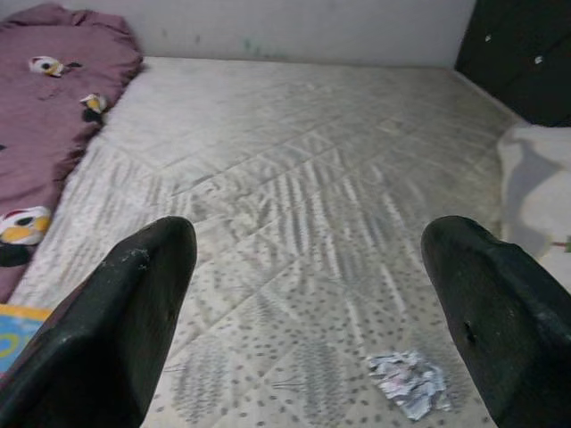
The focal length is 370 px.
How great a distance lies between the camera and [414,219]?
0.69 metres

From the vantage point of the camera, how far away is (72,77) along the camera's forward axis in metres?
1.04

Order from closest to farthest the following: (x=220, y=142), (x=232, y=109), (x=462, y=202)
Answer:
(x=462, y=202)
(x=220, y=142)
(x=232, y=109)

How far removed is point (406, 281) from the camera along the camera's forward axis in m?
0.57

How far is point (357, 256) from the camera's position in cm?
60.4

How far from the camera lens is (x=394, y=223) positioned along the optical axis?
0.68m

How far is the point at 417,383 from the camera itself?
44.0cm

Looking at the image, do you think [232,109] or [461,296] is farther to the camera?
[232,109]

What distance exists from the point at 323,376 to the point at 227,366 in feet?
0.39

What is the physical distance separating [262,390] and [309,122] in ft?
2.38

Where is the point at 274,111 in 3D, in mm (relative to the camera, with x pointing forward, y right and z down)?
(1019, -39, -288)

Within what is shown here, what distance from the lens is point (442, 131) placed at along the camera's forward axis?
100.1cm

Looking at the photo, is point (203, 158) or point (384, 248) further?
point (203, 158)

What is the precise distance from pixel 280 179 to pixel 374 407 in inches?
18.46

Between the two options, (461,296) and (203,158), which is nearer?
(461,296)

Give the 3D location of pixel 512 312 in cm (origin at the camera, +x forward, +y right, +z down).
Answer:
(6.4, 4.0, 1.7)

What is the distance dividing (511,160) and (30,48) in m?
1.33

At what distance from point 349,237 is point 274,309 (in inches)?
7.95

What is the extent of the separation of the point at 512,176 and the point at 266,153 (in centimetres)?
51.4

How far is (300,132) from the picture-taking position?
0.94 meters

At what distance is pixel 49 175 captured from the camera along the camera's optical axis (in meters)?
0.68

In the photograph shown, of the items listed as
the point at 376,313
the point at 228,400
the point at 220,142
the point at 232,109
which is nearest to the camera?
the point at 228,400

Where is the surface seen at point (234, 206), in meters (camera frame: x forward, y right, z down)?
(0.684, -0.101, -0.016)
